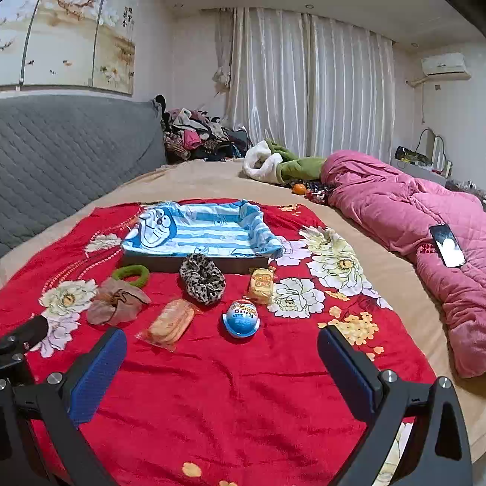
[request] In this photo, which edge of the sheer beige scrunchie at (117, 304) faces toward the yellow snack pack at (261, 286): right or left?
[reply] right
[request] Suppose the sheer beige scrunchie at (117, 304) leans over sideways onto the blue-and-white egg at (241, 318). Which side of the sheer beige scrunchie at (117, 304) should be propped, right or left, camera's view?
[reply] right
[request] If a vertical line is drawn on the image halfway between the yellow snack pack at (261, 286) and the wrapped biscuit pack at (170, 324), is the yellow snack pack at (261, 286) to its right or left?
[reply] right
